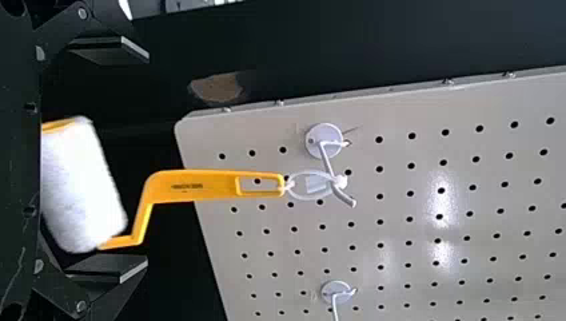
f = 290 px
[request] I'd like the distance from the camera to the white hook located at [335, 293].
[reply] about 32.2 centimetres
